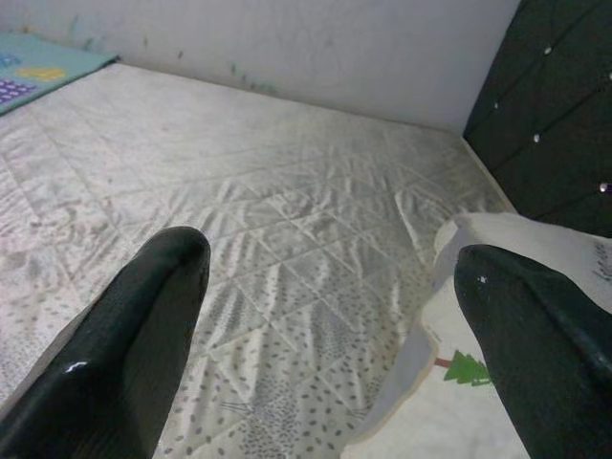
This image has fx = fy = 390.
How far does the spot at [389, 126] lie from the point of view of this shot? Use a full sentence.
Measured from the camera, the spot at [389, 126] is 48.5 in away.
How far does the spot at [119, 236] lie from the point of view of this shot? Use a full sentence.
Measured from the camera, the spot at [119, 236] is 24.0 in away.
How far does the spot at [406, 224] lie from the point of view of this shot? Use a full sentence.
Measured from the camera, the spot at [406, 224] is 31.7 in away.
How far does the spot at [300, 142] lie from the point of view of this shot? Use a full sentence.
Measured from the camera, the spot at [300, 142] is 40.2 in away.
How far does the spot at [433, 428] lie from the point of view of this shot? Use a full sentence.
Measured from the camera, the spot at [433, 428] is 13.6 in away.
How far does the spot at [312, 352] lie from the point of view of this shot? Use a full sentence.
Measured from the camera, the spot at [312, 352] is 20.0 in away.
